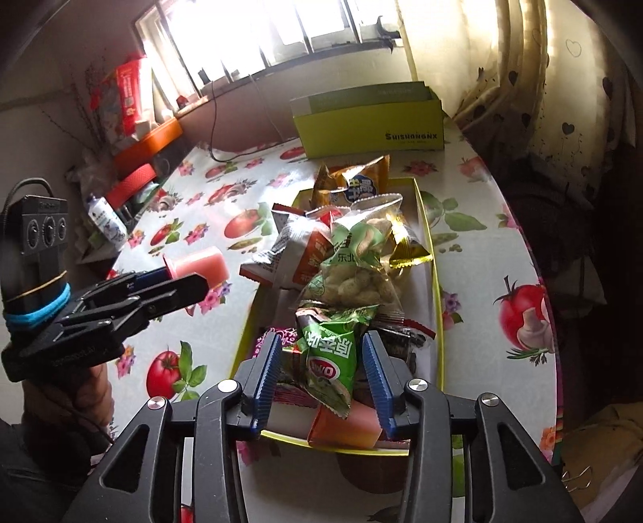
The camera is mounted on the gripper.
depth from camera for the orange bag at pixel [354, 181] Roughly 9.6 in.
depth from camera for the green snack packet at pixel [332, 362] Roughly 5.0 in.
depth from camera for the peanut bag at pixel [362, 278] Roughly 6.6 in.
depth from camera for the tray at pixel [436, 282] Roughly 6.9 in.
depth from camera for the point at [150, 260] Roughly 16.1 in.
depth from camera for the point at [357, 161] Roughly 16.1 in.
